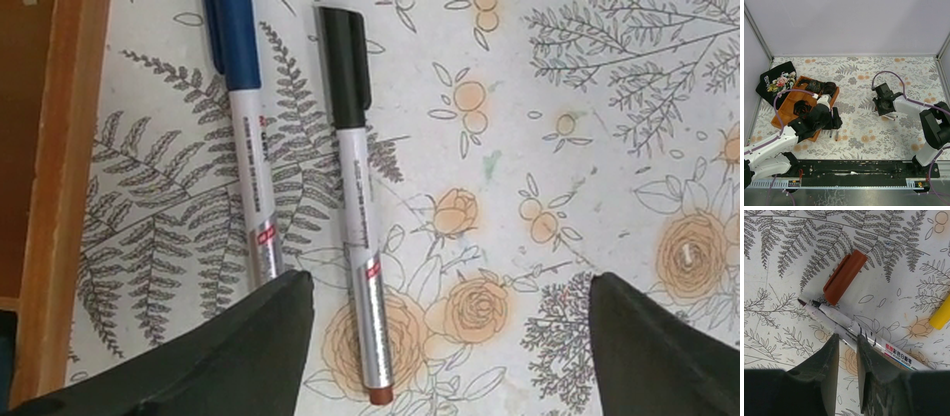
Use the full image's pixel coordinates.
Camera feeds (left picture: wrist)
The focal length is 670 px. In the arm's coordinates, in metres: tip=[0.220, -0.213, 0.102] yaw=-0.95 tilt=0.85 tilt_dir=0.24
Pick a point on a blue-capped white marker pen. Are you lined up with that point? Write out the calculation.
Blue-capped white marker pen: at (246, 118)
Spot straight below the gripper: (355, 234)
Gap right in the picture ~ -0.035 m
Gap up in the picture ~ 0.039 m
Picture right, in the arm's axes = (cos(yaw), sin(yaw)) = (cos(-0.95), sin(-0.95)) = (0.582, -0.813)
Picture up, in the arm's axes = (-sin(yaw), cos(yaw)) = (0.813, 0.582)
Move = gap right * picture right + gap up * picture up = -0.035 * (0.582, -0.813) + 0.039 * (0.813, 0.582) = (0.011, 0.051) m
New position = tip + move = (0.220, -0.213) + (0.011, 0.051) = (0.231, -0.162) m
Distance to move = sqrt(0.011**2 + 0.051**2) = 0.052 m
Lined up (within 0.02 m)? 0.052 >= 0.02, so no
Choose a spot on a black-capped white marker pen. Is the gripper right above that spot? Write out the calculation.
Black-capped white marker pen: at (355, 211)
Spot straight below the gripper: (355, 234)
Gap right in the picture ~ 0.001 m
Gap up in the picture ~ 0.008 m
Picture right, in the arm's axes = (cos(yaw), sin(yaw)) = (cos(-0.95), sin(-0.95)) = (0.582, -0.813)
Picture up, in the arm's axes = (-sin(yaw), cos(yaw)) = (0.813, 0.582)
Move = gap right * picture right + gap up * picture up = 0.001 * (0.582, -0.813) + 0.008 * (0.813, 0.582) = (0.007, 0.004) m
New position = tip + move = (0.220, -0.213) + (0.007, 0.004) = (0.227, -0.209) m
Distance to move = sqrt(0.007**2 + 0.004**2) = 0.008 m
Lined up (within 0.02 m)? 0.008 < 0.02, so yes
